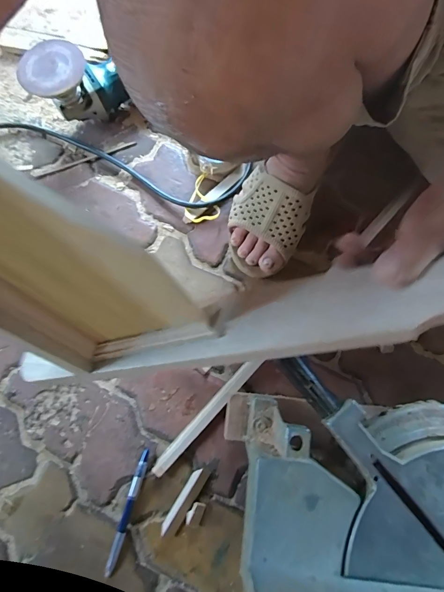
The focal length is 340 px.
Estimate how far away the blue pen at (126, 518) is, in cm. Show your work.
Edges: (147, 448), (106, 578)
Real span parallel to the image plane ≈ 17.4 cm
Apparent span = √((147 - 106)² + (578 - 448)²) = 136 px
Depth = focal length · real span / apparent span = 340 · 17.4 / 136 = 43.5 cm
